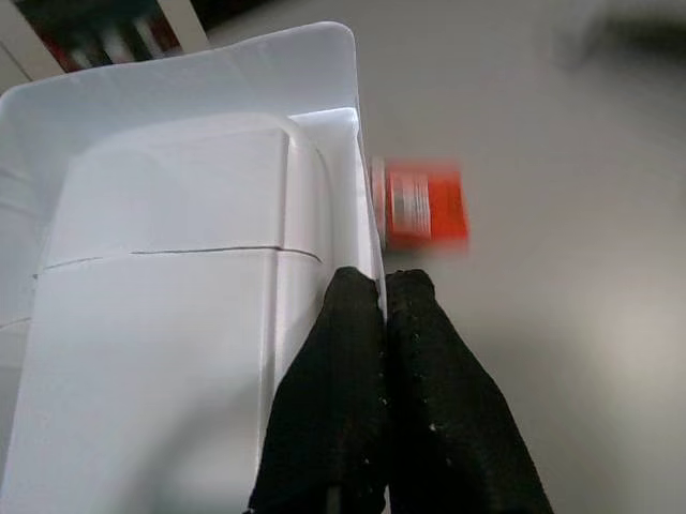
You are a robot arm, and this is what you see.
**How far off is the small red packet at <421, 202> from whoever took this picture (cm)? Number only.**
22.8

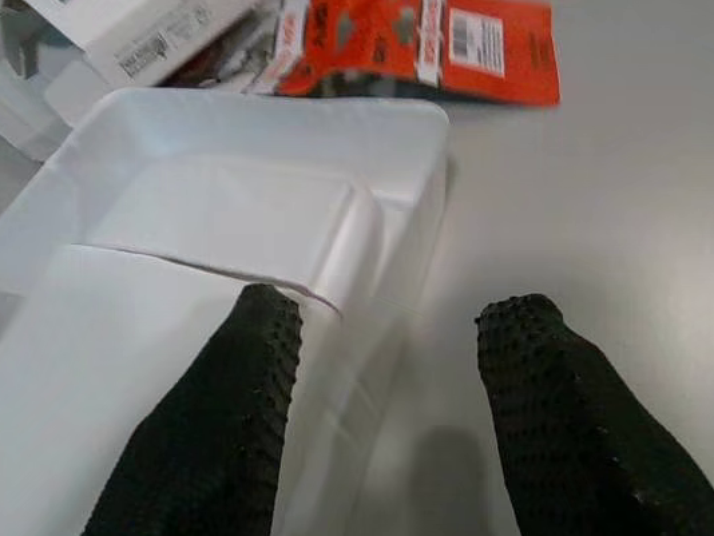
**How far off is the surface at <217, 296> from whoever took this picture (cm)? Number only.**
12.2

